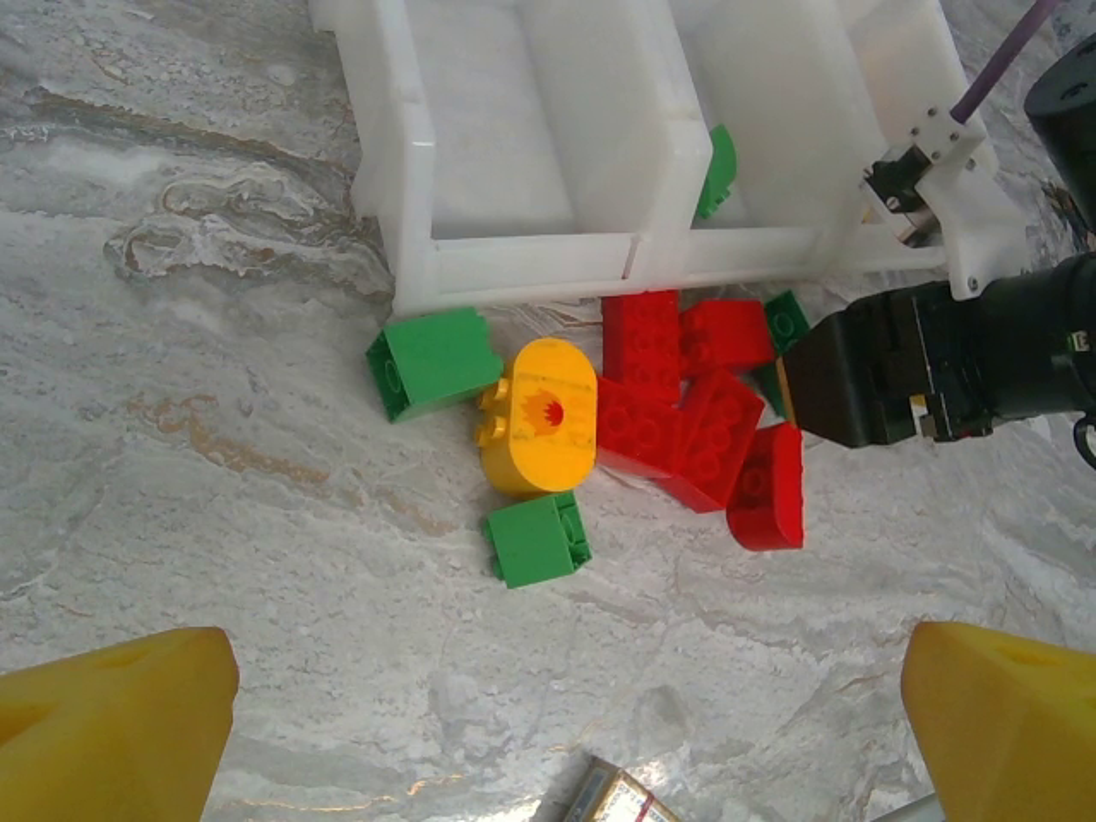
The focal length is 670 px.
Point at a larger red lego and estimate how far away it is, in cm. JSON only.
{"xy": [721, 410], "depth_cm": 32.3}
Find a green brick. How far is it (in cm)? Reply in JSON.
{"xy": [435, 360], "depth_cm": 25.1}
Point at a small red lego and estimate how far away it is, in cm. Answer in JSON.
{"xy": [766, 506], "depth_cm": 31.6}
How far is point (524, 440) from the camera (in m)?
0.261
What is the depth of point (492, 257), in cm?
26.1
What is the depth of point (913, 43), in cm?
41.4
